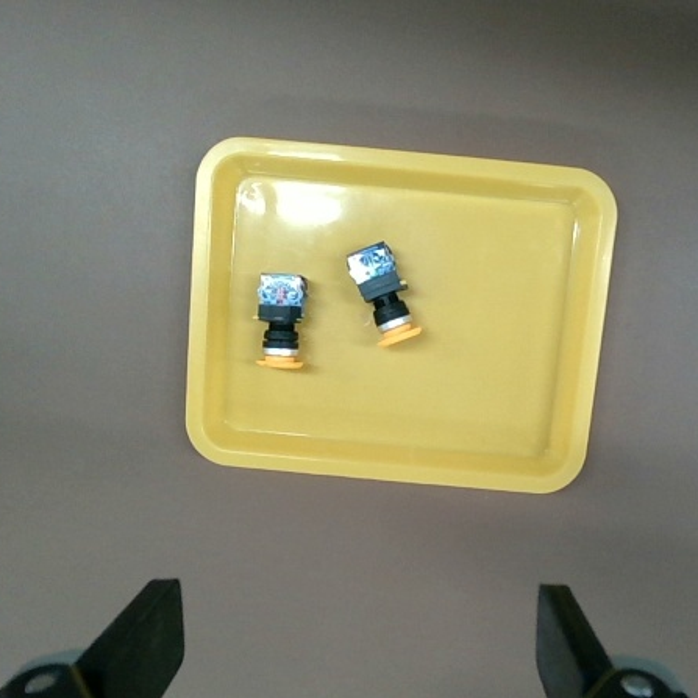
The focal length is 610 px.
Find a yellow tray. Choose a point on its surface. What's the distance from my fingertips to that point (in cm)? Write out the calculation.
Where the fingertips would meet: at (365, 597), depth ≈ 16.4 cm
Yellow tray: at (480, 402), depth ≈ 52.7 cm
Forward = object depth − fingertip depth = 52.7 − 16.4 = 36.3 cm
Right of the fingertips ≈ 7.6 cm
Down from the fingertips ≈ -3.8 cm
Total distance = √(forward² + right² + down²) = √(36.3² + 7.6² + (-3.8)²) = 37.3 cm
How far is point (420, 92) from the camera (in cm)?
49.3
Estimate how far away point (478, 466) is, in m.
0.523
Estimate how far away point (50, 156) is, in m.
0.499
